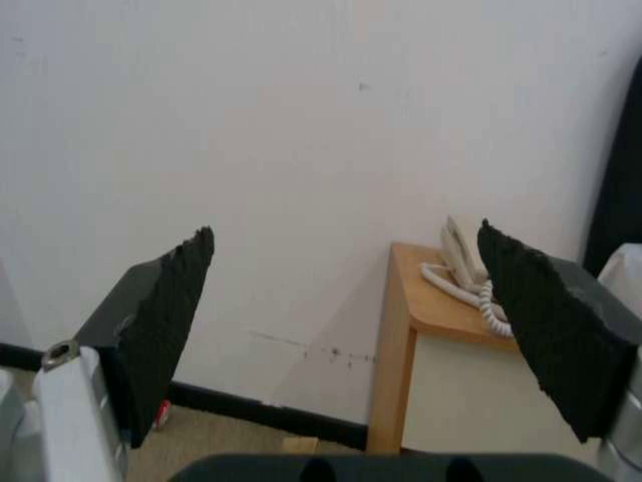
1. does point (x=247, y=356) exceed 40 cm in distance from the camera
Yep.
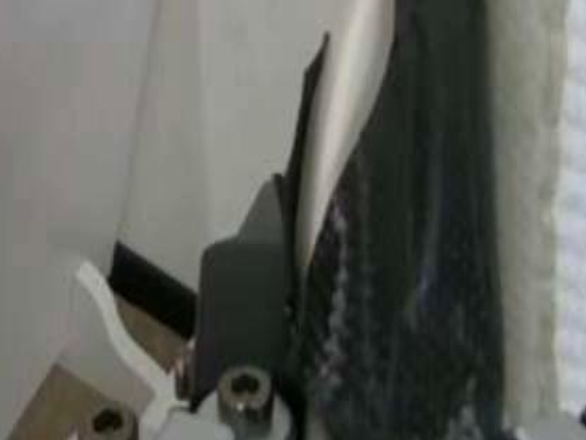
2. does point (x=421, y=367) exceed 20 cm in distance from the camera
Nope.
